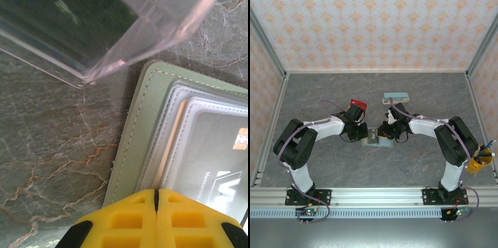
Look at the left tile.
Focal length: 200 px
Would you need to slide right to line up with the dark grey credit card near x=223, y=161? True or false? True.
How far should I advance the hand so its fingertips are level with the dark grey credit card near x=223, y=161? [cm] Close to 1.4cm.
